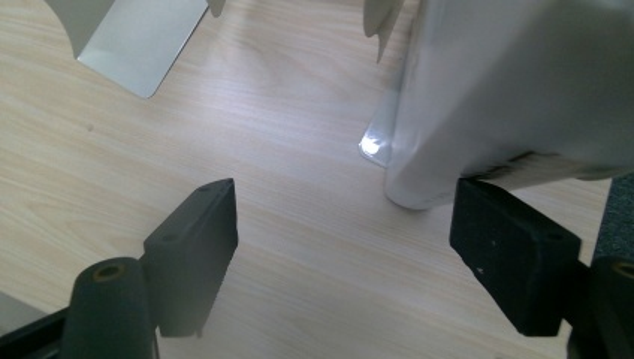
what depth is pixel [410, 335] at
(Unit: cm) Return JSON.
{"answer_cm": 22.3}

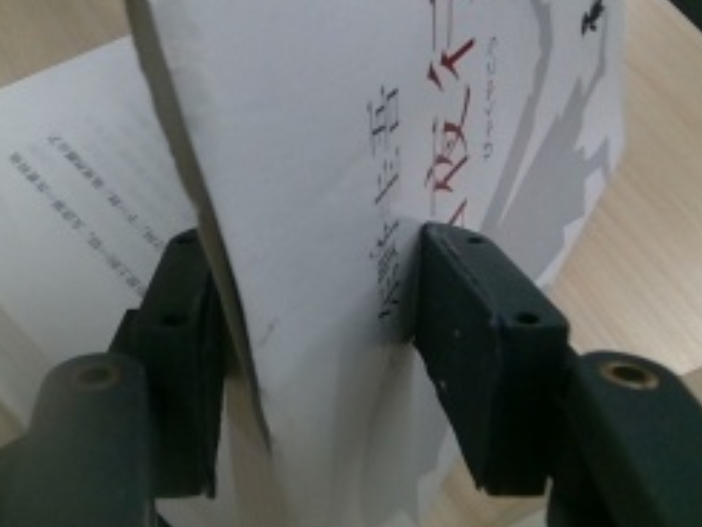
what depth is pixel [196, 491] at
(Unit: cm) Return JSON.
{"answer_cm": 7.6}

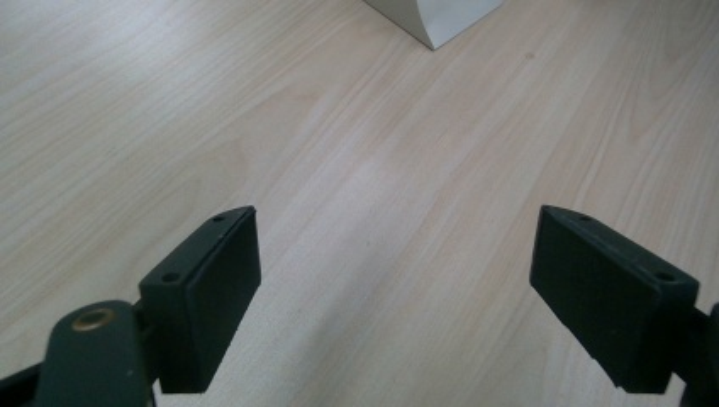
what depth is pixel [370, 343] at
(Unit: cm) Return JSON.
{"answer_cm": 16.1}

